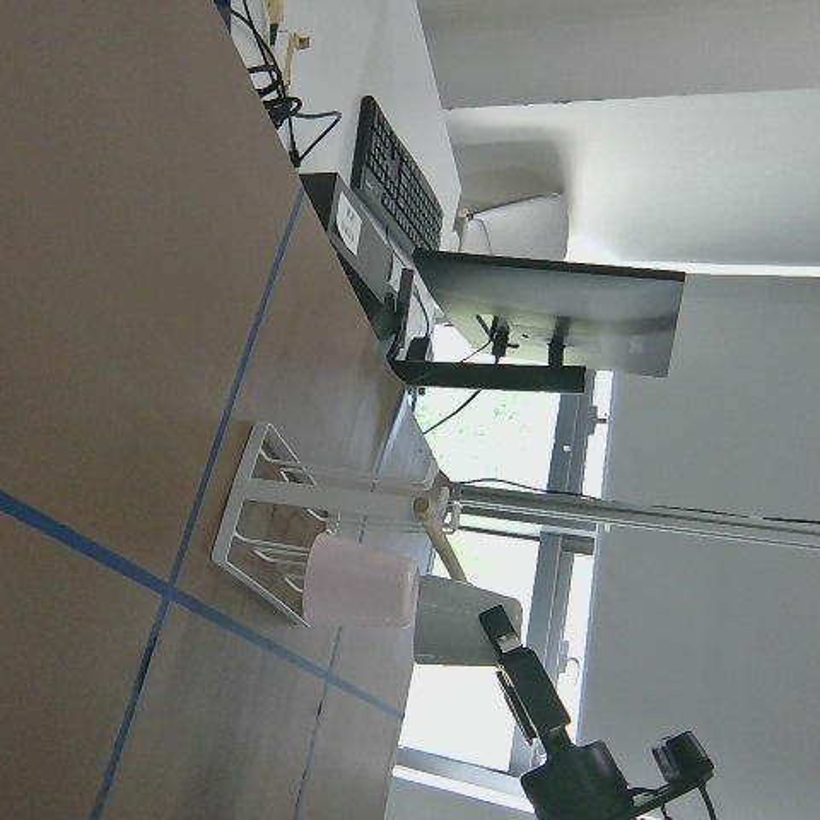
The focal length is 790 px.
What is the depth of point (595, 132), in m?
2.229
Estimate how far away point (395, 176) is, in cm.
126.6
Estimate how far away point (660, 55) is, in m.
2.109
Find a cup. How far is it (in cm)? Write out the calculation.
Location: (357, 585)
Endpoints: (304, 577), (417, 588)
Size in the image = √((417 − 304)² + (588 − 577)²) = 114 px
True size ≈ 9.0 cm
Depth = focal length × true size ÷ size in the image = 790 × 9.0 ÷ 114 = 62.4 cm
